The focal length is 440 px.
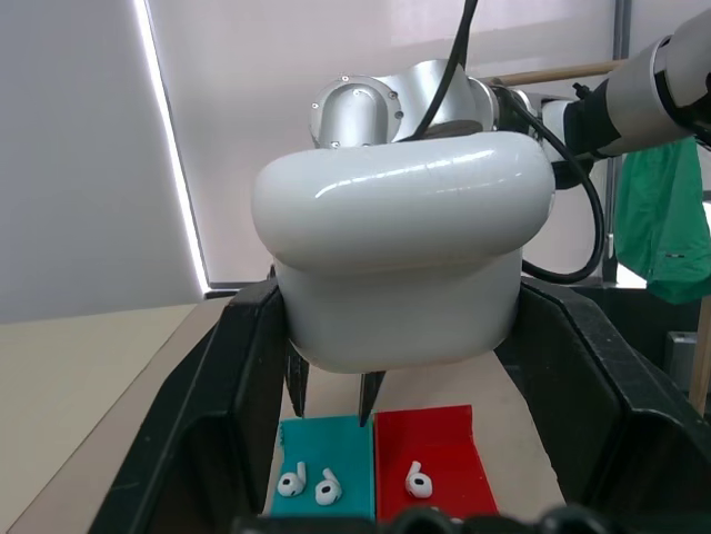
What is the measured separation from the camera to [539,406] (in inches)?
3.14

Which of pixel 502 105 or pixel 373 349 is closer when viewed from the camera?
pixel 373 349

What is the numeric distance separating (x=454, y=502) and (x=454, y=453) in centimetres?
4.3

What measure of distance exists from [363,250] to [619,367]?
0.042m

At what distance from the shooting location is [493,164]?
7.2cm

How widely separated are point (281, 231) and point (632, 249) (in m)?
0.906

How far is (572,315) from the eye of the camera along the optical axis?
7.4 cm

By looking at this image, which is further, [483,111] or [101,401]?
[101,401]

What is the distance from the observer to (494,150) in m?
0.074

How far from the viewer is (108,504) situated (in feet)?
0.182

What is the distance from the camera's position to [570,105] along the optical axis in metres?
0.332

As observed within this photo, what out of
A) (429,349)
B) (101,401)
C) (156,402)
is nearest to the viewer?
(156,402)

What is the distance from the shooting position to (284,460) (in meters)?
0.322

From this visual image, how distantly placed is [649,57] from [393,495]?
1.080 feet

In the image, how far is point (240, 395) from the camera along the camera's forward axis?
63 millimetres

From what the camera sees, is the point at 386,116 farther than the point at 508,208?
Yes

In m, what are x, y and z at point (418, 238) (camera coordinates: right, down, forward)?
(0.010, -0.005, 0.073)

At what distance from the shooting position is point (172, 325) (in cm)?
62.2

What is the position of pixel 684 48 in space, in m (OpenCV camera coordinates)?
(0.197, -0.132, 0.258)

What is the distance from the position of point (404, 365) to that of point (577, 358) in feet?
0.119

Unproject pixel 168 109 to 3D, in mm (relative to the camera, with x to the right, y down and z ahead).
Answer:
(-479, -408, 1112)

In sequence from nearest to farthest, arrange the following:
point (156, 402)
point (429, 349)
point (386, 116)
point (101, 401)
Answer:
point (156, 402) → point (429, 349) → point (386, 116) → point (101, 401)

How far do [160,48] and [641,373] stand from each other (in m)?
1.255
